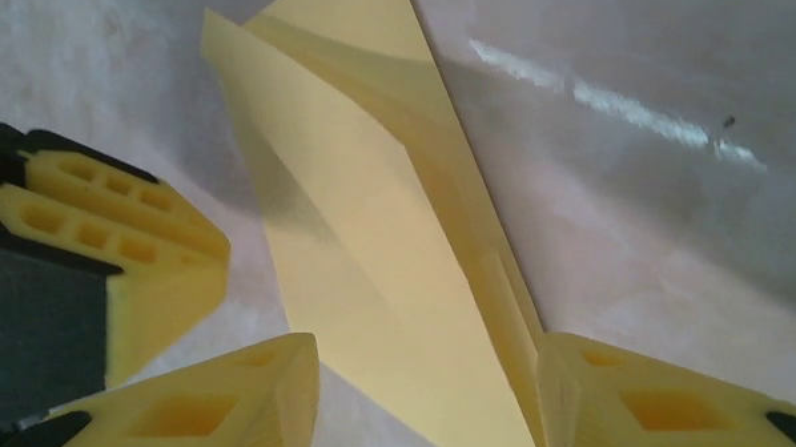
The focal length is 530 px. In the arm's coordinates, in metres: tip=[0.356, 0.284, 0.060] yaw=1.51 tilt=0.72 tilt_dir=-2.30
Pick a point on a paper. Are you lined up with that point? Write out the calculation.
Paper: at (397, 268)
Spot straight below the gripper: (538, 291)
Offset right in the image: about -0.046 m
Offset up in the image: about 0.000 m
Image right, in the arm's axes = (cos(yaw), sin(yaw)) = (cos(1.51), sin(1.51)) = (0.061, 0.998)
Image up, in the arm's axes = (-sin(yaw), cos(yaw)) = (-0.998, 0.061)
Move = offset right * image right + offset up * image up = -0.046 * (0.061, 0.998) + 0.000 * (-0.998, 0.061) = (-0.003, -0.046) m
New position = tip + move = (0.356, 0.284) + (-0.003, -0.046) = (0.353, 0.238) m
Distance to move = sqrt((-0.003)^2 + (-0.046)^2) = 0.046 m
Lined up (within 0.02 m)? 0.046 >= 0.02, so no
